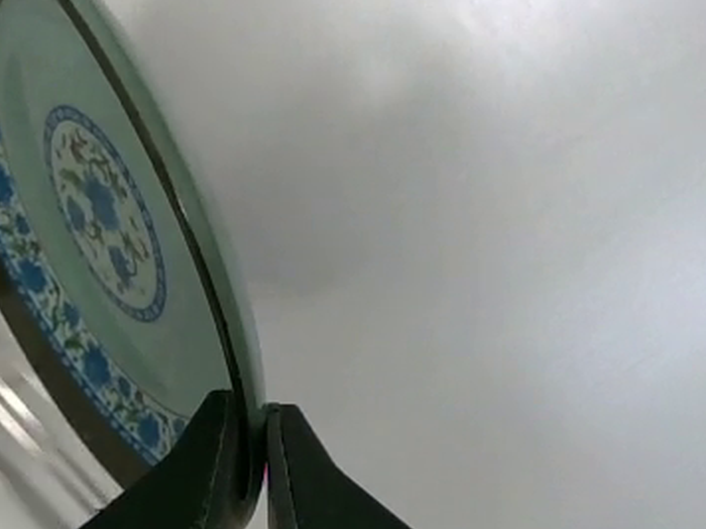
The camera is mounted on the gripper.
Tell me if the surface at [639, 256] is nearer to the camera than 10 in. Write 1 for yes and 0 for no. 0
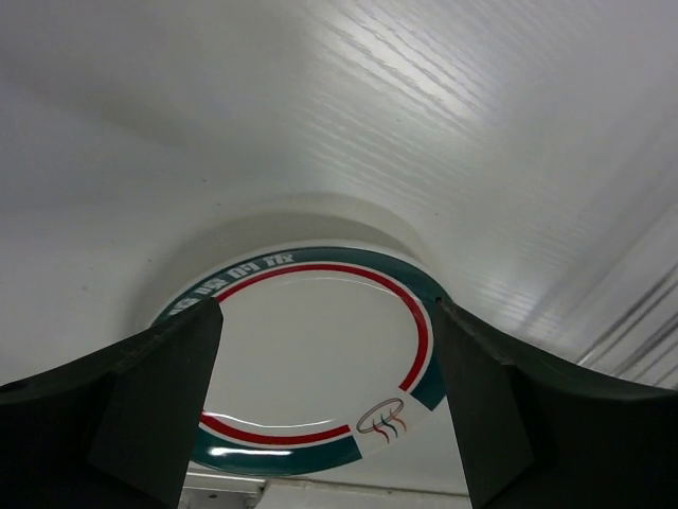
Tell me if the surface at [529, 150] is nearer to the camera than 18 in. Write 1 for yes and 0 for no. 1
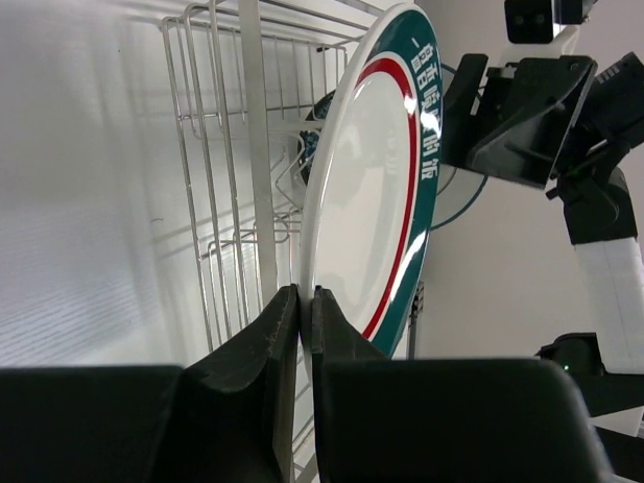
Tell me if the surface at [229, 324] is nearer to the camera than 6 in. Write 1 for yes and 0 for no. 0
